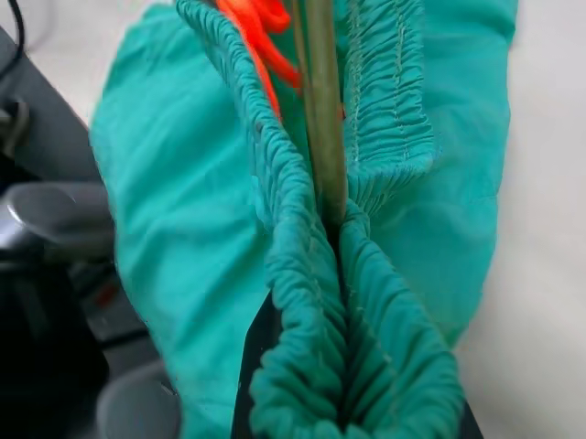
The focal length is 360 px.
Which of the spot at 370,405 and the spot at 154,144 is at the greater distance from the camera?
The spot at 154,144, it's more distant.
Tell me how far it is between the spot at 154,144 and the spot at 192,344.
Somewhere around 10.0cm.
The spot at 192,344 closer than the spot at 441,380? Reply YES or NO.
NO.
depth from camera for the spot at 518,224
16.5cm, roughly.
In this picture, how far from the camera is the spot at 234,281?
Around 14.9cm.
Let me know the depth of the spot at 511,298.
Roughly 15.6cm.
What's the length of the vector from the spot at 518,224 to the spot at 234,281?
I'd say 13.0cm.
